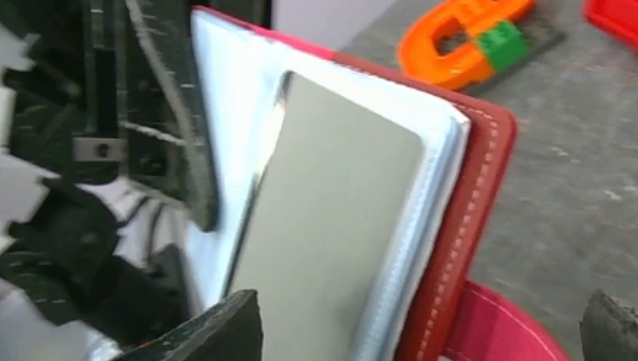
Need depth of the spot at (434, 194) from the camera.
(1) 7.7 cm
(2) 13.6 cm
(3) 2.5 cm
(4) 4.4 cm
2

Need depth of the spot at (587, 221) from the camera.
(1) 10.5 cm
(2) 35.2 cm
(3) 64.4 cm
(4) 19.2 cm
2

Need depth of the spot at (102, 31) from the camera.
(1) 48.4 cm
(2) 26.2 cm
2

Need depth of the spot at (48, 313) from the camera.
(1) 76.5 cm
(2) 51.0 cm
2

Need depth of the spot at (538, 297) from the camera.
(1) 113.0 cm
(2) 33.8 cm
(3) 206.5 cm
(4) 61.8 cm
2

